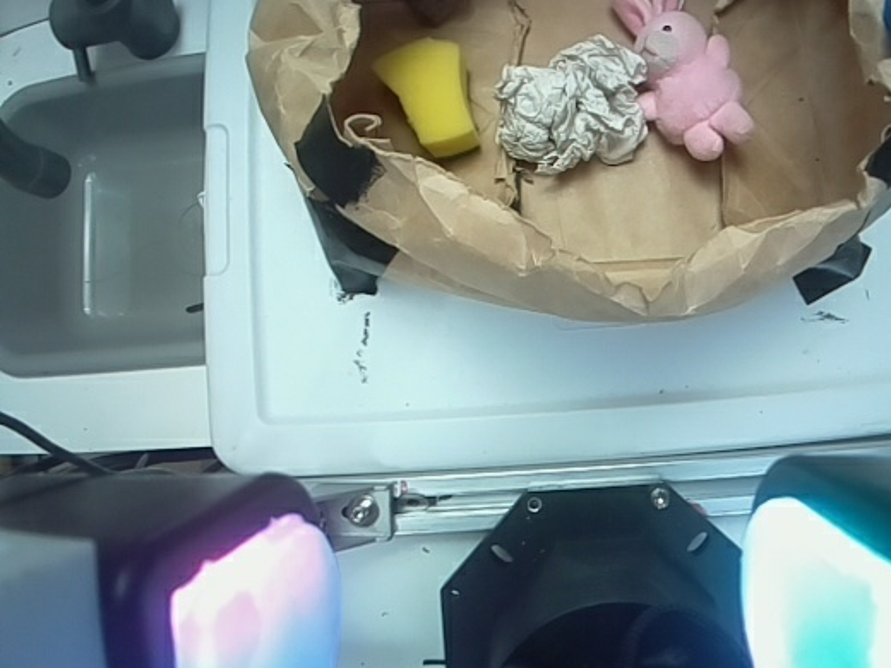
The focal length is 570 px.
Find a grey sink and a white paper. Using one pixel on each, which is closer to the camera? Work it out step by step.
Grey sink: pixel (95, 218), depth ≈ 32.9 cm
White paper: pixel (569, 100), depth ≈ 25.0 cm
Compare the depths: 25.0 < 32.9
Answer: white paper
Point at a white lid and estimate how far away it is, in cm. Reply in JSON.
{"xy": [600, 387], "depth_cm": 27.8}
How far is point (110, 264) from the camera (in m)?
0.32
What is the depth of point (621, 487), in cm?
26.3
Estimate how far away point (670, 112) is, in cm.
26.3
